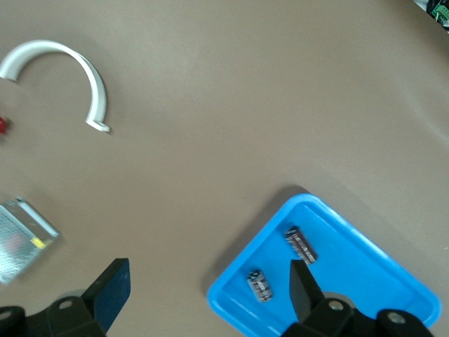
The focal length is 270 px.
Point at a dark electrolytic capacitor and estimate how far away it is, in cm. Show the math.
Location: (256, 279)
Edges: (252, 289), (267, 282)
Size in the image = sqrt((267 - 252)**2 + (289 - 282)**2) = 17 px
Physical size ~ 2.8 cm
Depth = focal length * physical size / size in the image = 270 * 2.8 / 17 = 44.5 cm
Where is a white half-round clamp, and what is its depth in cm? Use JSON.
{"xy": [24, 53], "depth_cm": 42.0}
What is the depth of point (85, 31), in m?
0.43
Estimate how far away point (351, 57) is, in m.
0.42
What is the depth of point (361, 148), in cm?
44.4
